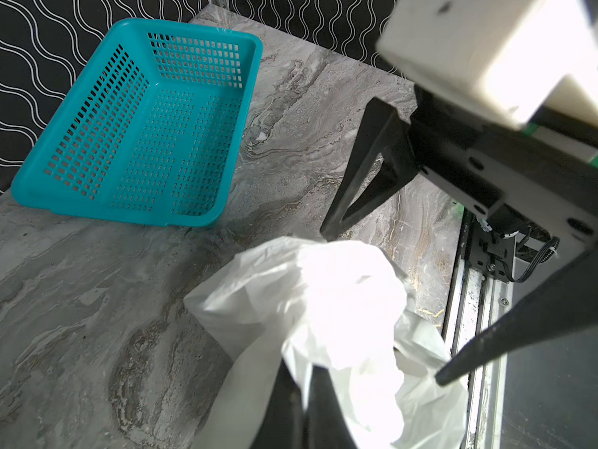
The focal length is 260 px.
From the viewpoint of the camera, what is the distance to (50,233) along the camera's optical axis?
0.412 metres

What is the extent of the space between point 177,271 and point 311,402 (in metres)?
0.381

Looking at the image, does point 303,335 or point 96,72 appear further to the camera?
point 96,72

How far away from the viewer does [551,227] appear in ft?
0.365

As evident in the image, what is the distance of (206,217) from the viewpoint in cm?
32.3

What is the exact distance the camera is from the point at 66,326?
0.368 metres

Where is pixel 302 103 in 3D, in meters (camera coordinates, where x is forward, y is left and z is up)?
(0.534, -0.008, 0.238)

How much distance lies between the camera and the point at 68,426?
0.331m

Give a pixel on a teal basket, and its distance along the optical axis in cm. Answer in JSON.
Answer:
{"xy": [141, 121], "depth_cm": 49.5}

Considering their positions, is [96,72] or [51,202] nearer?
[51,202]

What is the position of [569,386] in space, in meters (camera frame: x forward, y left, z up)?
(0.367, -0.383, -0.213)

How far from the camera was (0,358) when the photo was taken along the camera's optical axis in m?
0.352

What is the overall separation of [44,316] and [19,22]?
1.305ft

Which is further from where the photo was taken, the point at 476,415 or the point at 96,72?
the point at 96,72

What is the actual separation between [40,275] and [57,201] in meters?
0.141

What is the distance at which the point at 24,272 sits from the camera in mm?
390

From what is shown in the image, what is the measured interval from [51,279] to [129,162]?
199 millimetres

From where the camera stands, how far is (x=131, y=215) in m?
0.318
